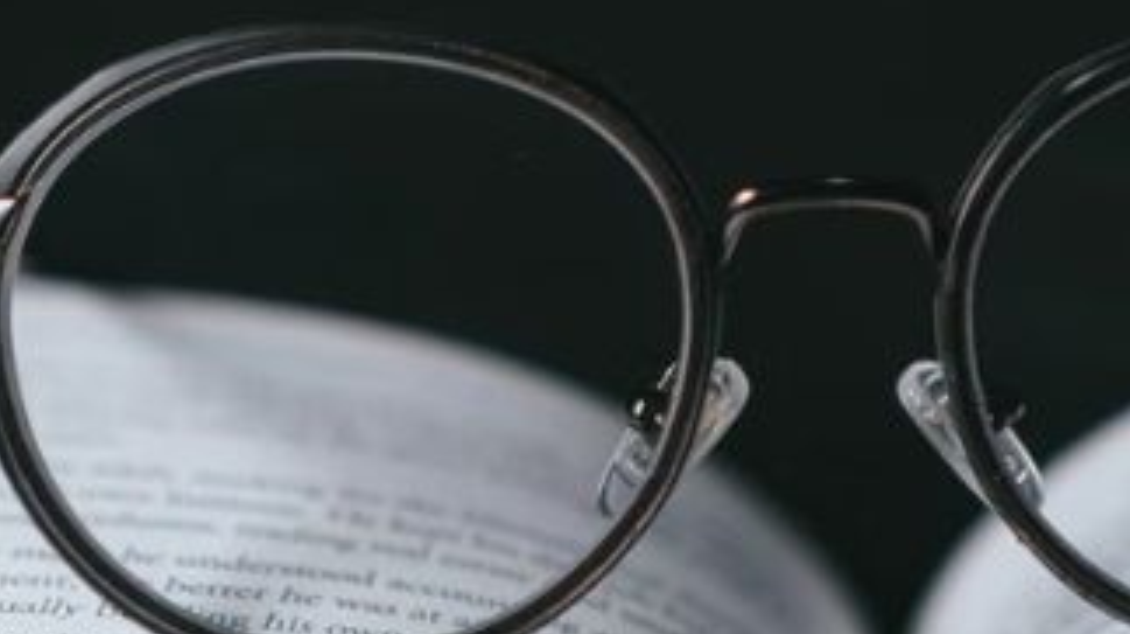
Estimate the camera's range to the eyeglass nose pad at column 652, row 429.
A. 35.6 inches B. 19.4 inches C. 10.6 inches D. 5.8 inches
C
Could you tell me how long the eyeglass nose pad at column 652, row 429 is in the real world?
A. 0.6 inches B. 2.1 inches C. 1.1 inches
A
the depth at the round eyeglass lens at column 341, row 345?
A. 3.6 inches B. 11.8 inches C. 5.3 inches D. 7.9 inches
B
